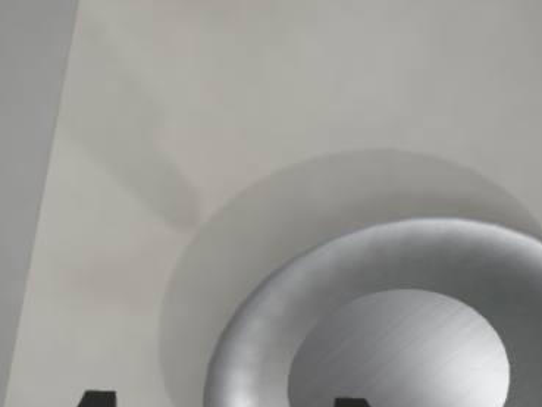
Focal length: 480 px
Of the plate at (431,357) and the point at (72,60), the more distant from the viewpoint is the plate at (431,357).
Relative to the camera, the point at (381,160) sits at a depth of 0.182 metres.
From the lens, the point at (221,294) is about 0.189 metres away.
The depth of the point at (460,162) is 0.184 metres.
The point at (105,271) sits 0.183 metres from the camera.
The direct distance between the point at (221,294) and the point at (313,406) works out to 0.062 metres.
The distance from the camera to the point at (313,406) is 0.201 metres.
